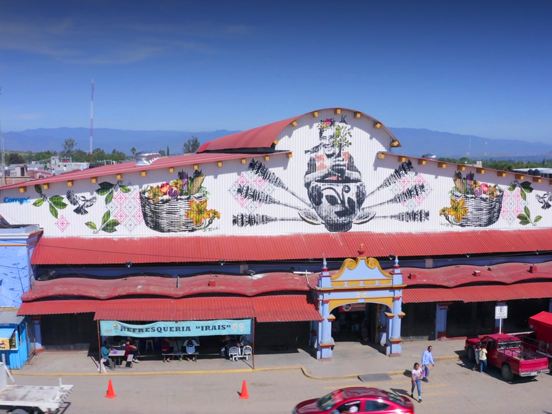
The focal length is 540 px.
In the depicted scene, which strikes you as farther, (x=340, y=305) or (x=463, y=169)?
(x=463, y=169)

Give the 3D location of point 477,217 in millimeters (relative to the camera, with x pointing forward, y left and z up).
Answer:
(28602, -10914, -585)

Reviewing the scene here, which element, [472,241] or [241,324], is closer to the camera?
[241,324]

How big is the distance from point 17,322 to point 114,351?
153 inches

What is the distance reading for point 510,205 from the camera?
29.1 m

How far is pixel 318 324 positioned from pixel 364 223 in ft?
21.5

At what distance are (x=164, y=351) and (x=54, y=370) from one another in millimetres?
4332

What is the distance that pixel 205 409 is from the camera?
1869 centimetres

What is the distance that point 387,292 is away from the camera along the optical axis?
78.0ft

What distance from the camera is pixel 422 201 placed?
28.1 metres

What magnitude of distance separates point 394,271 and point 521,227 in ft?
33.0

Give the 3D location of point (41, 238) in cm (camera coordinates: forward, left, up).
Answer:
(2457, 1050, -143)

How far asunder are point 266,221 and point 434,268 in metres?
8.94

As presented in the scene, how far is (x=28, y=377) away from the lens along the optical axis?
21119 millimetres

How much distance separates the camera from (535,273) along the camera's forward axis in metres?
26.3

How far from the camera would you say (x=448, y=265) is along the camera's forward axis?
27328 mm

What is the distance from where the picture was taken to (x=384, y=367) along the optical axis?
22604mm

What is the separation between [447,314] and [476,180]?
24.6 feet

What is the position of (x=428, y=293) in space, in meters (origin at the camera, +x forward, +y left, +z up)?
(24.84, -7.14, -4.05)

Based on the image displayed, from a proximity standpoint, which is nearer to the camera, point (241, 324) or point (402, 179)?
point (241, 324)

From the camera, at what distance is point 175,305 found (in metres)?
22.8
